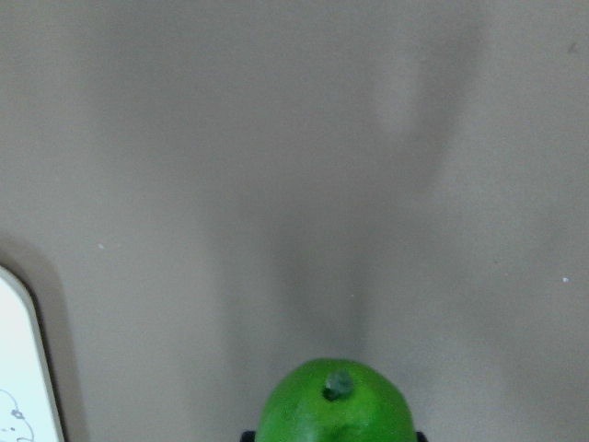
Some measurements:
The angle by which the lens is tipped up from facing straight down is 28 deg.
